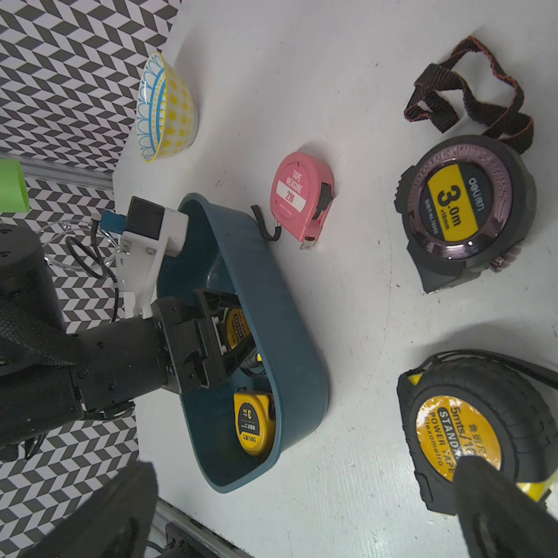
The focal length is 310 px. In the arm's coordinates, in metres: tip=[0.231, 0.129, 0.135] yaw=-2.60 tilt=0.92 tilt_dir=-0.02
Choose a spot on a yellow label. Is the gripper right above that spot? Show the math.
Yellow label: pixel (455, 433)
Spot straight below the gripper: (429, 395)
Gap right in the image ≈ 0.011 m
Gap up in the image ≈ -0.014 m
Image right, in the arm's axes = (cos(yaw), sin(yaw)) = (cos(-2.60), sin(-2.60)) = (-0.857, -0.516)
Image up, in the arm's axes = (-sin(yaw), cos(yaw)) = (0.516, -0.857)
Move = gap right · image right + gap up · image up = 0.011 · (-0.857, -0.516) + (-0.014) · (0.516, -0.857) = (-0.017, 0.006) m
Goal = tip + move = (0.231, 0.129) + (-0.017, 0.006) = (0.214, 0.135) m
Length of the move = √((-0.017)² + 0.006²) = 0.018 m
Lined up (within 0.02 m)? 0.018 < 0.02, so yes
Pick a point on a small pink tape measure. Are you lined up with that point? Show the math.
Small pink tape measure: pixel (303, 192)
Spot straight below the gripper: (429, 395)
Gap right in the image ≈ -0.101 m
Gap up in the image ≈ 0.116 m
Image right, in the arm's axes = (cos(yaw), sin(yaw)) = (cos(-2.60), sin(-2.60)) = (-0.857, -0.516)
Image up, in the arm's axes = (-sin(yaw), cos(yaw)) = (0.516, -0.857)
Move = gap right · image right + gap up · image up = -0.101 · (-0.857, -0.516) + 0.116 · (0.516, -0.857) = (0.146, -0.047) m
Goal = tip + move = (0.231, 0.129) + (0.146, -0.047) = (0.377, 0.082) m
Length of the move = √(0.146² + (-0.047)²) = 0.153 m
Lined up (within 0.02 m)? 0.153 ≥ 0.02, so no
